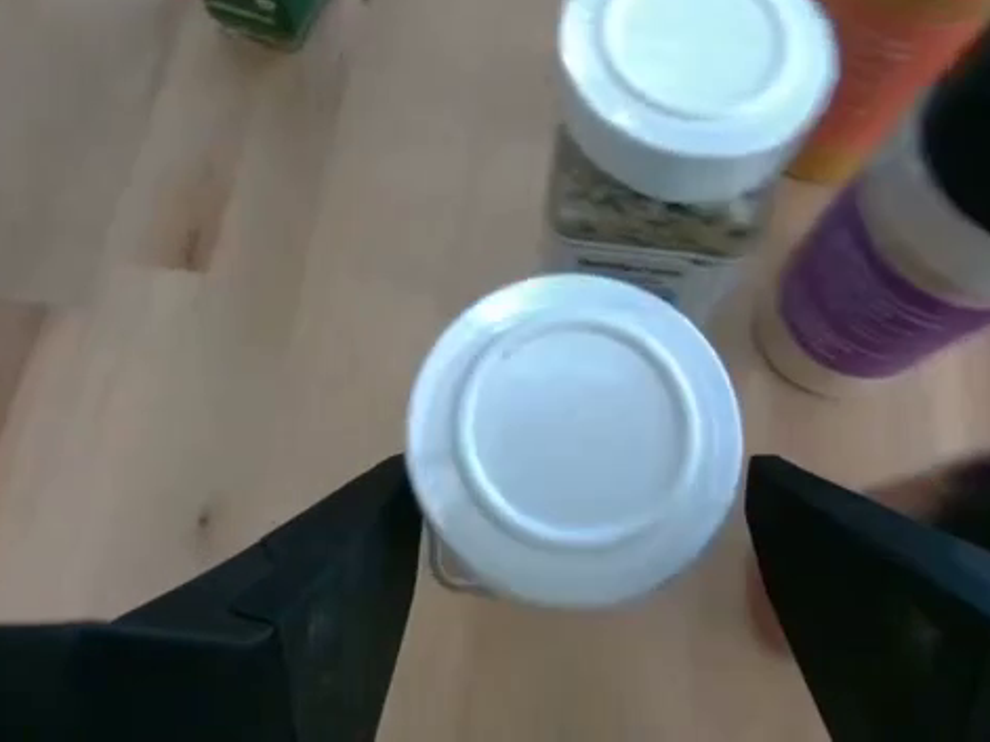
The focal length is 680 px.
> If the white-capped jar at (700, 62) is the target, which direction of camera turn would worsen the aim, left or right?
left
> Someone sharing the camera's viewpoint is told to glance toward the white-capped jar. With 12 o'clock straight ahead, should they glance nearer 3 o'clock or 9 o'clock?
3 o'clock
